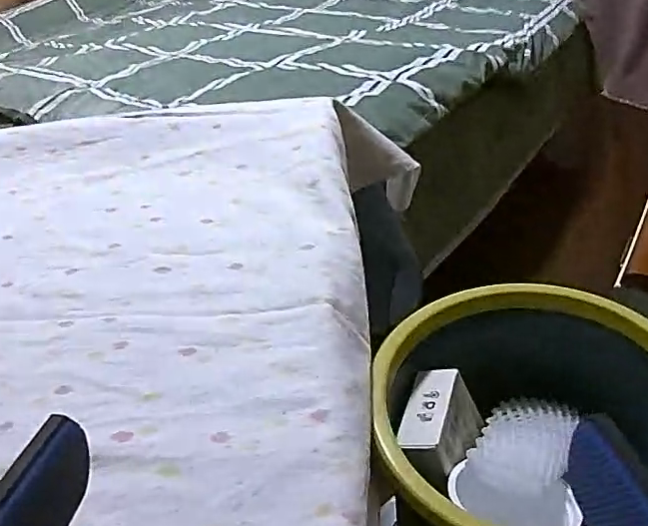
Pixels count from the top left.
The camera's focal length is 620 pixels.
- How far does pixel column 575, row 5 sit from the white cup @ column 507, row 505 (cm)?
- They're about 207.7cm apart.
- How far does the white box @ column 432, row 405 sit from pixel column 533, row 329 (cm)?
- They're about 11.5cm apart.
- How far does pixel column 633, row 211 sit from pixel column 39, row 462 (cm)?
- They're about 216.9cm apart.
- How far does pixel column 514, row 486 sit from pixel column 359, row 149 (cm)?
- They're about 37.2cm apart.
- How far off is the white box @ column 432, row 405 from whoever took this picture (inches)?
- Around 16.0in.
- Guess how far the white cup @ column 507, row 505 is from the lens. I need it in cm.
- It's about 39.9cm away.
